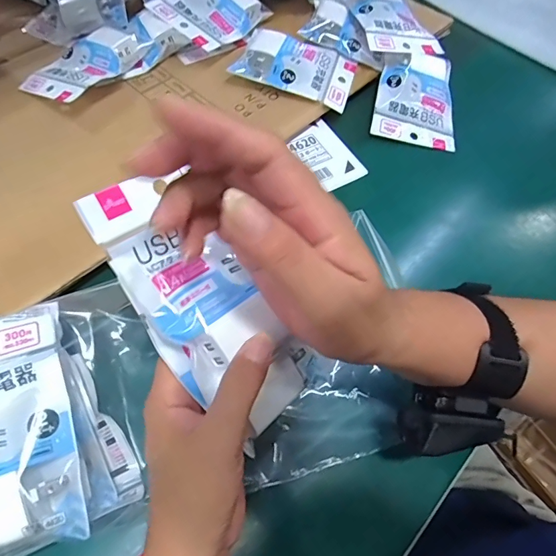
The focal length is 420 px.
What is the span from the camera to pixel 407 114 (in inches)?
18.72

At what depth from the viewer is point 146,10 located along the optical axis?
19.29 inches

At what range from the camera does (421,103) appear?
0.480m

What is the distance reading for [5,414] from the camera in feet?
0.814

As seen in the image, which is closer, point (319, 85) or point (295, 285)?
point (295, 285)

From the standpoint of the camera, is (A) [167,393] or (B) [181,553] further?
(A) [167,393]

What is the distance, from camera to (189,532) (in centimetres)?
20.1

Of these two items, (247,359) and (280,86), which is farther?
(280,86)

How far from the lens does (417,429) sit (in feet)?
0.844

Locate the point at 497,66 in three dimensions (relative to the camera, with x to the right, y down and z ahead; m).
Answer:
(0.311, -0.299, 0.595)

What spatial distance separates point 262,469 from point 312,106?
36.9cm

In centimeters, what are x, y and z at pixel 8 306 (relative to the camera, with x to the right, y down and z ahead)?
(-21.4, 2.3, 33.3)

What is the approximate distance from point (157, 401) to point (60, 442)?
71 mm

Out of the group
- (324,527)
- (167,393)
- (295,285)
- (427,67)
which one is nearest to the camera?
(295,285)

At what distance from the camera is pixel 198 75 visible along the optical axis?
0.492 m

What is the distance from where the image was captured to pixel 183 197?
7.19 inches

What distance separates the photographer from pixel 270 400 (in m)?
0.256

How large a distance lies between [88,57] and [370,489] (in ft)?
1.677

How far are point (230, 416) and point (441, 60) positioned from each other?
48.7 centimetres

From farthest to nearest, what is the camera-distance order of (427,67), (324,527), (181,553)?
(427,67) → (324,527) → (181,553)

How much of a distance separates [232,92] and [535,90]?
0.414 meters

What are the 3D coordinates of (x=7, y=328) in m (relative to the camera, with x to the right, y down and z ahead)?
(-0.172, 0.032, 0.267)

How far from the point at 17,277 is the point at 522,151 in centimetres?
67.9
